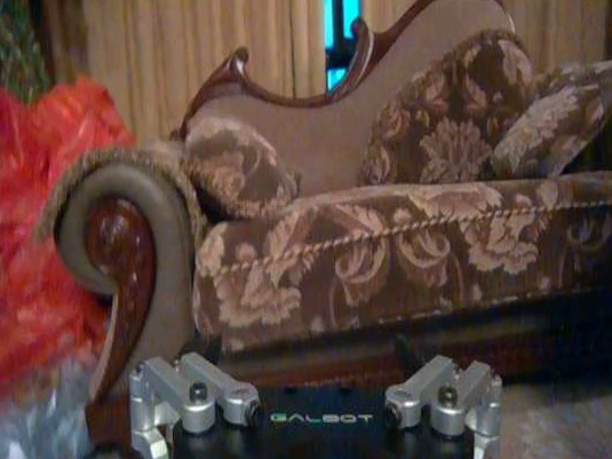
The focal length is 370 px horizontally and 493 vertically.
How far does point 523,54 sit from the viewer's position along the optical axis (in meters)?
1.666

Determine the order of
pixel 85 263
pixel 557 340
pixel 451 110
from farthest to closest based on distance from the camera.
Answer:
pixel 451 110
pixel 557 340
pixel 85 263

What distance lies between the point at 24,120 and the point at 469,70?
5.498 feet

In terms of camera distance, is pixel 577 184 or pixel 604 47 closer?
pixel 577 184

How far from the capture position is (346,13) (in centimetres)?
240.6

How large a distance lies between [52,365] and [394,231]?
89.3 centimetres

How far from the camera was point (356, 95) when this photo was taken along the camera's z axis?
1.801 meters

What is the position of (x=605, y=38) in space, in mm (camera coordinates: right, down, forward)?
(2212, -1060, 2802)

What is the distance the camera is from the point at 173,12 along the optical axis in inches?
83.40

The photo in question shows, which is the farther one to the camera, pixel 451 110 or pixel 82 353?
pixel 451 110

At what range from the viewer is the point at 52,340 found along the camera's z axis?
913mm

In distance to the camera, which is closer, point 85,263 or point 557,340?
point 85,263

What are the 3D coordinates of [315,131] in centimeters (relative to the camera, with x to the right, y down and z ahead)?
(4.1, -34.5, 173.4)

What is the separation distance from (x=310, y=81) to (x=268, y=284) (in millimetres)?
1625

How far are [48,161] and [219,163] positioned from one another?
0.611 m

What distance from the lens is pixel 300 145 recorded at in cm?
171.2

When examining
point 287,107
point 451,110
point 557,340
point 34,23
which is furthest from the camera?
point 34,23

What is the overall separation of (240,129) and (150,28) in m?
1.416

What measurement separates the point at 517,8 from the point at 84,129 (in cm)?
276.6

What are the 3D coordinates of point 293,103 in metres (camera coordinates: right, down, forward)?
(-0.061, -0.449, 1.756)

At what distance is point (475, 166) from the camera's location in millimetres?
1542

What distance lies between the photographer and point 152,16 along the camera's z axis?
6.907 ft

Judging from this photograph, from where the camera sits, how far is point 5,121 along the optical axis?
1090 millimetres
